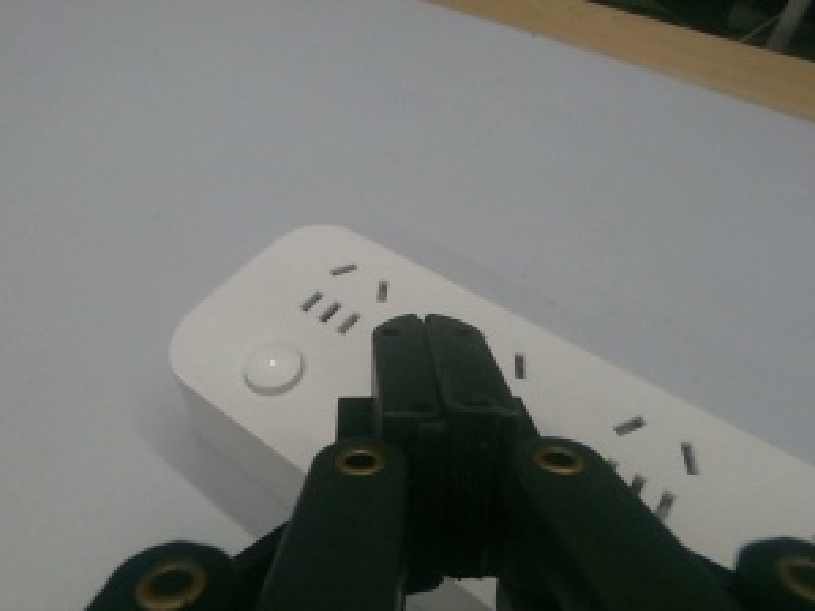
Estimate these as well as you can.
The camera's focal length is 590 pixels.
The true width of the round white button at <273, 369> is 14mm.
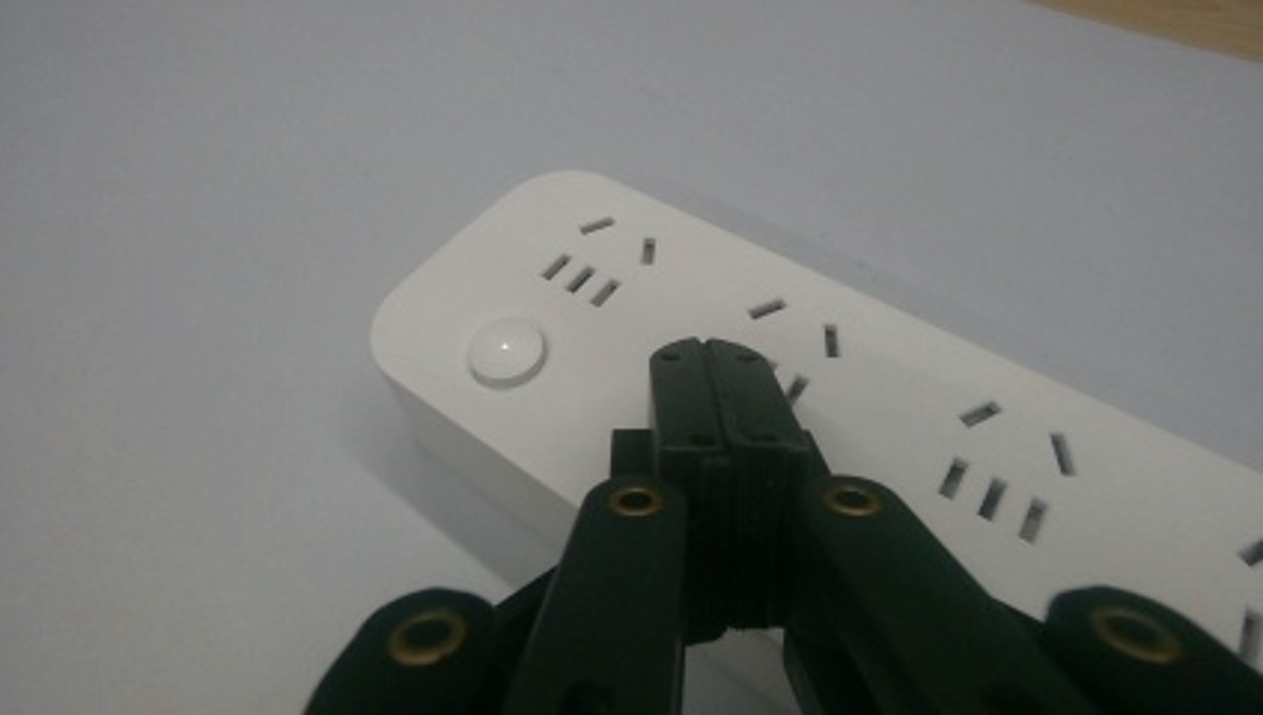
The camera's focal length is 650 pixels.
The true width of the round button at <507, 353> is 15mm.
